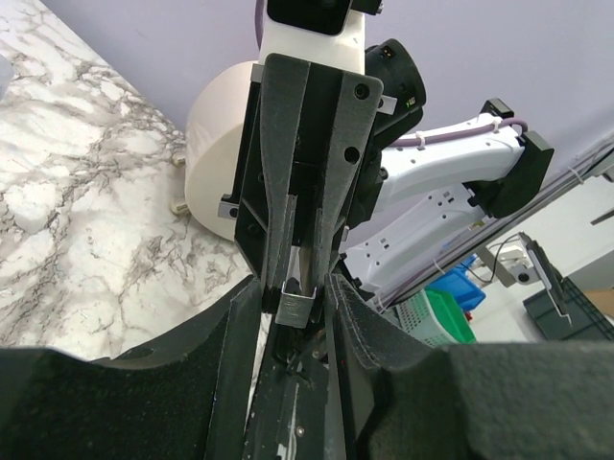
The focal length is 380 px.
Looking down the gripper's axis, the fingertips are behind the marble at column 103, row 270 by 15.5 centimetres.
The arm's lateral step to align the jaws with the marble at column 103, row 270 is 22.1 centimetres to the left.
